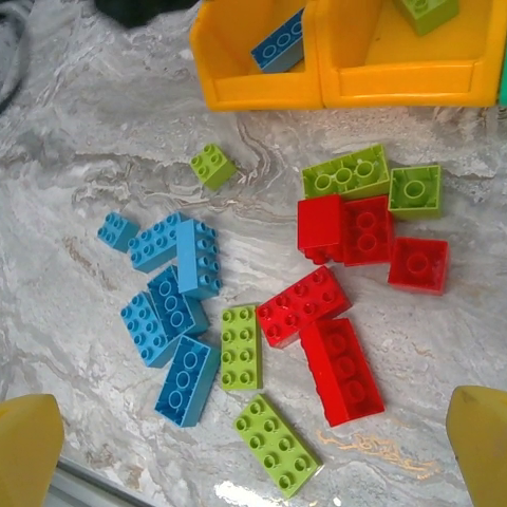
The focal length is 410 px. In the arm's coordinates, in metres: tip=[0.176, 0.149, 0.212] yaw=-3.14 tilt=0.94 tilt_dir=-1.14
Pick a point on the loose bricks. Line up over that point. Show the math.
Loose bricks: at (322, 306)
Where the gripper would land: (416, 412)
Gap right in the picture ≈ -0.048 m
Gap up in the picture ≈ 0.071 m
Picture right, in the arm's axes = (cos(yaw), sin(yaw)) = (cos(-3.14), sin(-3.14)) = (-1.000, -0.002)
Picture up, in the arm's axes = (-sin(yaw), cos(yaw)) = (0.002, -1.000)
Move = gap right × picture right + gap up × picture up = -0.048 × (-1.000, -0.002) + 0.071 × (0.002, -1.000) = (0.048, -0.071) m
Target = tip + move = (0.176, 0.149) + (0.048, -0.071) = (0.224, 0.078) m
Distance to move = √(0.048² + (-0.071)²) = 0.086 m
Lined up before the move (within 0.02 m)? 0.086 ≥ 0.02, so no
